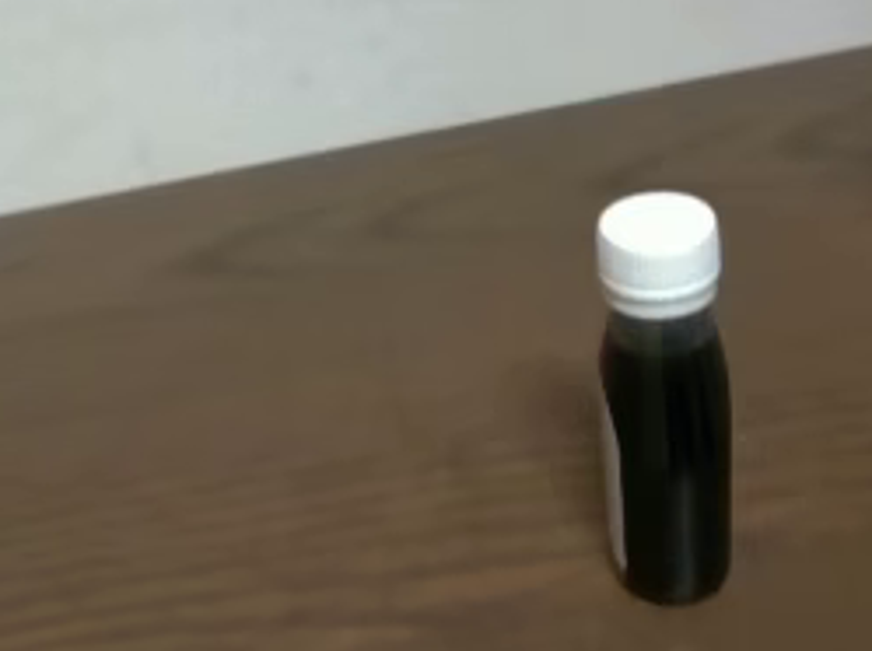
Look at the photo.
Q: If x were measured rightward from the left edge, which of the white cap at <660, 222> and the image centre would have the higher x, the centre or the object?
a: the object
b: the centre
A: a
Q: Is the white cap at <660, 222> closer to the right or left edge of the photo?
a: left
b: right
A: b
